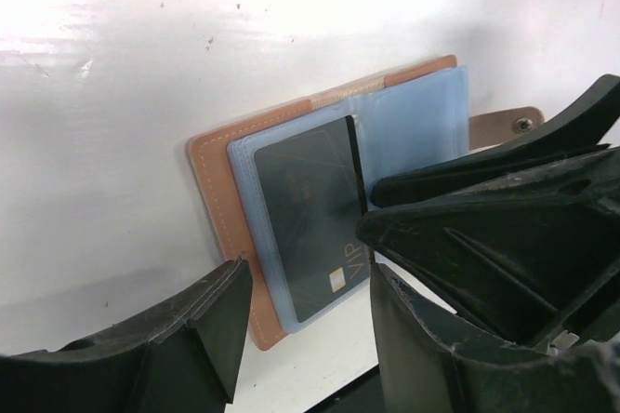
Looking at this photo, which direction (right or left) should the gripper shift to avoid the card holder at pixel (410, 116)?
Answer: Left
I'm trying to figure out the layout here. Is the card holder at pixel (410, 116) on the left or the right of the black card in the photo?
Answer: Right
Judging by the image, which way, down or up, should the black card go to reach the card holder at pixel (410, 116)?
Answer: Up
After the gripper moves 7 cm in its pointing direction, are the fingertips short of the point level with the black card? Write 1 for yes and 0 for no.
Answer: 0
